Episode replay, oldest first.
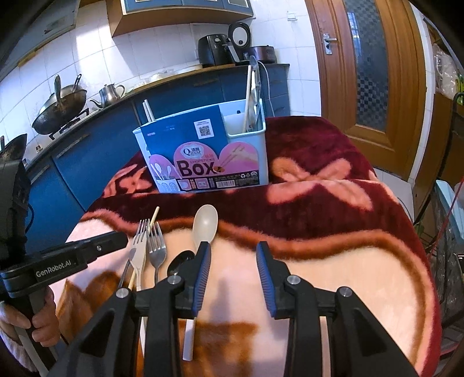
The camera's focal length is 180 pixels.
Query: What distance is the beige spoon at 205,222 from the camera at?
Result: 19.7 centimetres.
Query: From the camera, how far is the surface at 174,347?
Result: 4.2 centimetres.
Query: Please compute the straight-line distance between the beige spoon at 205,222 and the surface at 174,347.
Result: 15.8 centimetres.
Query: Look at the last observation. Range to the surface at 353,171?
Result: 24.3 centimetres.
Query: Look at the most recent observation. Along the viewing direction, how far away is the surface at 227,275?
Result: 15.5 centimetres.
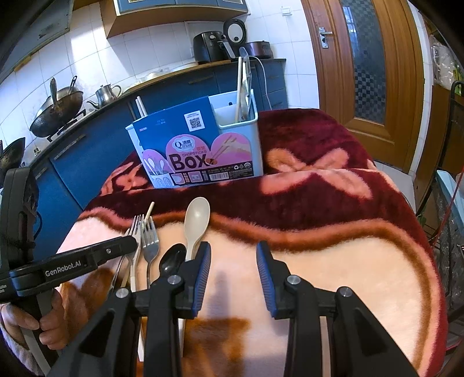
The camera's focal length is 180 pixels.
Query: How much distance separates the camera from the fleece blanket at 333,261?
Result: 12.7 centimetres.
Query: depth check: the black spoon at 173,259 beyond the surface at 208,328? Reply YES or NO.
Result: YES.
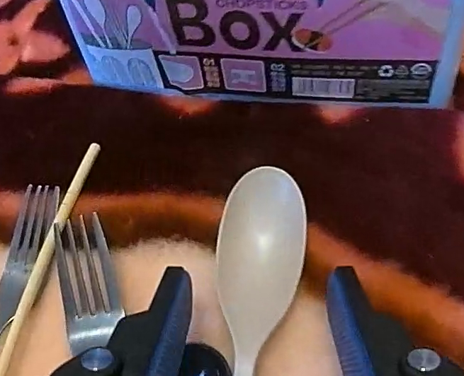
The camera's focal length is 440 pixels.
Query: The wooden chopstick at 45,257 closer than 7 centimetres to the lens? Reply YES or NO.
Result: NO.
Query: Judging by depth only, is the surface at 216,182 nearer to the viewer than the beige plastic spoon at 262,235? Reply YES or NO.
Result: NO.
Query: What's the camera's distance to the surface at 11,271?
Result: 15.8 centimetres.
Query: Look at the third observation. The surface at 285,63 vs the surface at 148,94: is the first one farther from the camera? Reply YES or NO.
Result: NO.
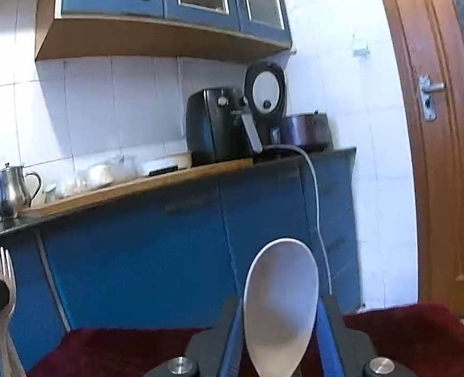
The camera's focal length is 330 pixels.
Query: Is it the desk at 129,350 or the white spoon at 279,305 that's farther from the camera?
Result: The desk.
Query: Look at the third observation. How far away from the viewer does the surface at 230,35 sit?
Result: 16.3 centimetres.
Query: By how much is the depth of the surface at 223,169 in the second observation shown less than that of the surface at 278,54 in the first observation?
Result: 83.1 centimetres.
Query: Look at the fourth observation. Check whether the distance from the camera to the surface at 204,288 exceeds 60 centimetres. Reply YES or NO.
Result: YES.
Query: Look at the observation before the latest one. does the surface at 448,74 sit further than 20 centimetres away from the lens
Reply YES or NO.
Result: NO.
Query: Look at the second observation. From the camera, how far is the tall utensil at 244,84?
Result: 20.4 centimetres.
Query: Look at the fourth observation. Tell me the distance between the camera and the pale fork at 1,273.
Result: 17.2 centimetres.
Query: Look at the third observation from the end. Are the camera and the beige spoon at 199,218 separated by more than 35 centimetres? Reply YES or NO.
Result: NO.
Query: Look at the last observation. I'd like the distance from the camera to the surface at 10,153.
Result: 90.0 centimetres.
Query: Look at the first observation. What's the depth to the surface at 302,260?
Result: 15.0 centimetres.
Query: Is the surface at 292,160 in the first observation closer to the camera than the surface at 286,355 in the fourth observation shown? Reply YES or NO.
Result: NO.
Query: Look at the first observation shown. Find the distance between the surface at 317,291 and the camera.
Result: 7.1 centimetres.
